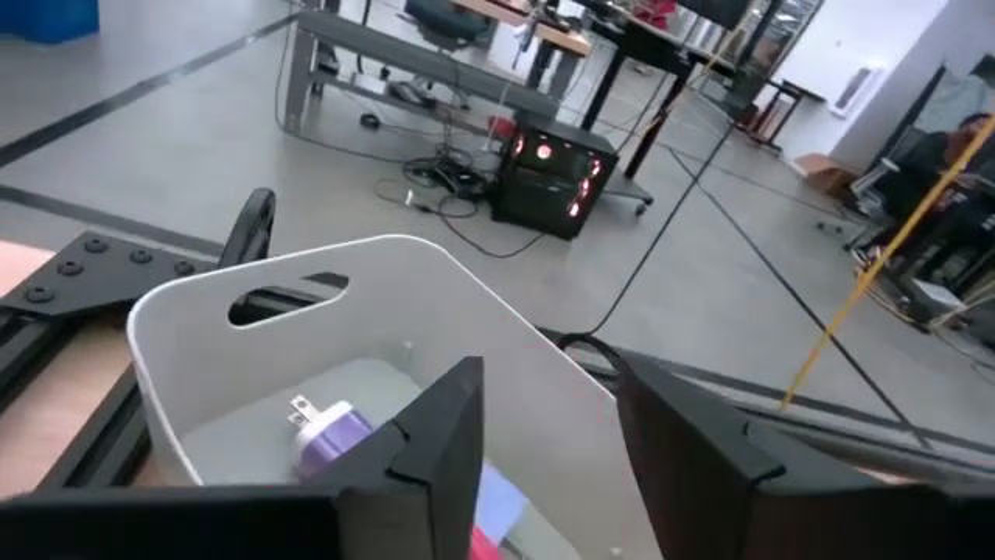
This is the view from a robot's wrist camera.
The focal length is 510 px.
To line up with the white plastic bin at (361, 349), the gripper must shift left.
In the pointing direction, the distance still to close between the jaws and the white plastic bin is 5.9 inches.
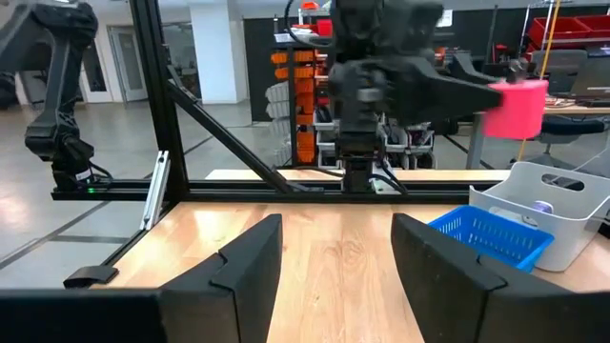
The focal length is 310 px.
To line up with the pink plug block, the gripper must shift right.
In the pointing direction, the distance still to close between the jaws and the pink plug block is 5.0 inches.
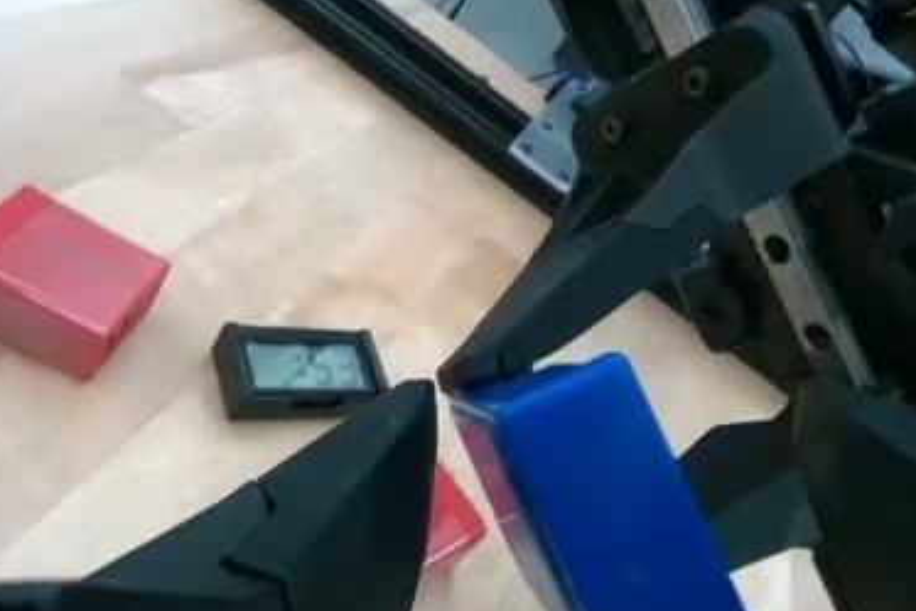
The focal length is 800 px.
To line up with the pink-red plug block at (45, 280), the gripper must shift left.
In the pointing direction, the distance still to close between the jaws and the pink-red plug block at (45, 280) is 5.5 inches.
